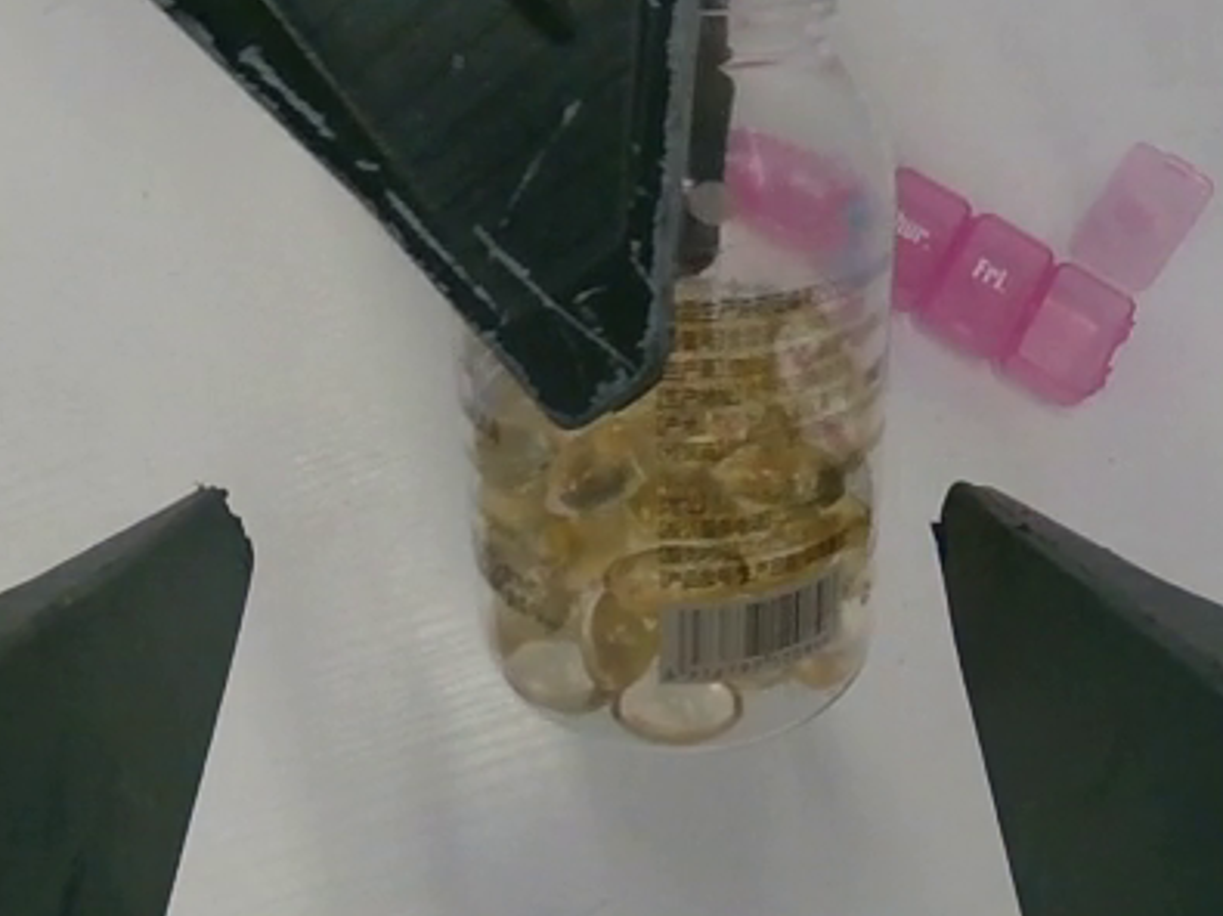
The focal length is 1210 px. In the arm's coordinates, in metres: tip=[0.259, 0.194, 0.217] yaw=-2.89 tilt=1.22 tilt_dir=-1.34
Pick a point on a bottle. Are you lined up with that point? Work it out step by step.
Bottle: at (673, 549)
Where the gripper would land if lowered straight down: (593, 520)
Offset right in the image ≈ 0.007 m
Offset up in the image ≈ -0.008 m
Image right, in the arm's axes = (cos(yaw), sin(yaw)) = (cos(-2.89), sin(-2.89)) = (-0.969, -0.249)
Image up, in the arm's axes = (-sin(yaw), cos(yaw)) = (0.249, -0.969)
Move = offset right · image right + offset up · image up = 0.007 · (-0.969, -0.249) + (-0.008) · (0.249, -0.969) = (-0.009, 0.006) m
Goal = tip + move = (0.259, 0.194) + (-0.009, 0.006) = (0.250, 0.200) m
Distance to move = √((-0.009)² + 0.006²) = 0.011 m
Lined up (within 0.02 m)? 0.011 < 0.02, so yes
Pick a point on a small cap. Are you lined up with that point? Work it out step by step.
Small cap: at (1153, 199)
Where the gripper would land if lowered straight down: (593, 520)
Offset right in the image ≈ 0.173 m
Offset up in the image ≈ 0.134 m
Image right, in the arm's axes = (cos(yaw), sin(yaw)) = (cos(-2.89), sin(-2.89)) = (-0.969, -0.249)
Image up, in the arm's axes = (-sin(yaw), cos(yaw)) = (0.249, -0.969)
Move = offset right · image right + offset up · image up = 0.173 · (-0.969, -0.249) + 0.134 · (0.249, -0.969) = (-0.134, -0.173) m
Goal = tip + move = (0.259, 0.194) + (-0.134, -0.173) = (0.125, 0.021) m
Distance to move = √((-0.134)² + (-0.173)²) = 0.219 m
Lined up (within 0.02 m)? 0.219 ≥ 0.02, so no
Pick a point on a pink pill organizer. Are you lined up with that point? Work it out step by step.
Pink pill organizer: at (983, 283)
Where the gripper would land if lowered straight down: (593, 520)
Offset right in the image ≈ 0.123 m
Offset up in the image ≈ 0.112 m
Image right, in the arm's axes = (cos(yaw), sin(yaw)) = (cos(-2.89), sin(-2.89)) = (-0.969, -0.249)
Image up, in the arm's axes = (-sin(yaw), cos(yaw)) = (0.249, -0.969)
Move = offset right · image right + offset up · image up = 0.123 · (-0.969, -0.249) + 0.112 · (0.249, -0.969) = (-0.091, -0.139) m
Goal = tip + move = (0.259, 0.194) + (-0.091, -0.139) = (0.168, 0.055) m
Distance to move = √((-0.091)² + (-0.139)²) = 0.166 m
Lined up (within 0.02 m)? 0.166 ≥ 0.02, so no
